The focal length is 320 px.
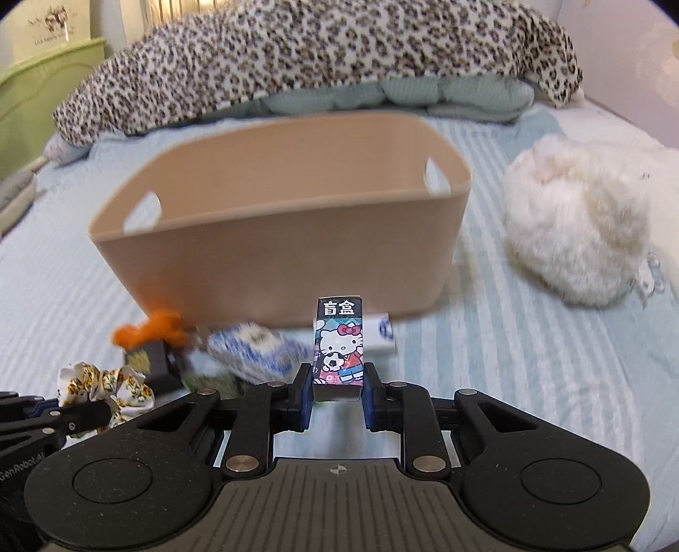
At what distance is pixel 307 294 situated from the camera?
0.22 metres

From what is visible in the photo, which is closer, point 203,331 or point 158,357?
point 158,357

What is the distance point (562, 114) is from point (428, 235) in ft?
2.31

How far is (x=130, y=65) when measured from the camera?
55.5 cm

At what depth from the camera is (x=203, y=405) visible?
82mm

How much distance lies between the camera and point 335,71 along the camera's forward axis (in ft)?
1.84

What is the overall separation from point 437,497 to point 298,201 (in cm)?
35.4

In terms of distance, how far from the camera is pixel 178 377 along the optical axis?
0.21m

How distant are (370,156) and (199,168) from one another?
19.7 centimetres

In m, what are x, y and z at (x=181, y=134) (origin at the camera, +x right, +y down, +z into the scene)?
(-0.390, -0.404, 0.640)

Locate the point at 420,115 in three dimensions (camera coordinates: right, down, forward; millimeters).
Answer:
(192, -430, 642)

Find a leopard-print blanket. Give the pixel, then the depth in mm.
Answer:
(318, 60), 544 mm

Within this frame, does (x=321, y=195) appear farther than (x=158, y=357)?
Yes

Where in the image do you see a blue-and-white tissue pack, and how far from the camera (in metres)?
(259, 355), 0.198 metres

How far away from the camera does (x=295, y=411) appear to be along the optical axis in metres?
0.09

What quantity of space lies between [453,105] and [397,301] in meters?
0.66

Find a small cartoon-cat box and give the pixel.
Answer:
(338, 346)

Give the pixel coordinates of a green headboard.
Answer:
(47, 98)

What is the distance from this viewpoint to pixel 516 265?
0.28m

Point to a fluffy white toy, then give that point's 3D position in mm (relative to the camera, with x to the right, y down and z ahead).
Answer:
[577, 225], at (210, -64, 216)

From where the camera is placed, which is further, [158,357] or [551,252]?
[551,252]

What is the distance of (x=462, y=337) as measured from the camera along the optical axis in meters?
0.24

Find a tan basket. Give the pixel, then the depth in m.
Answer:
(280, 238), 0.176 m
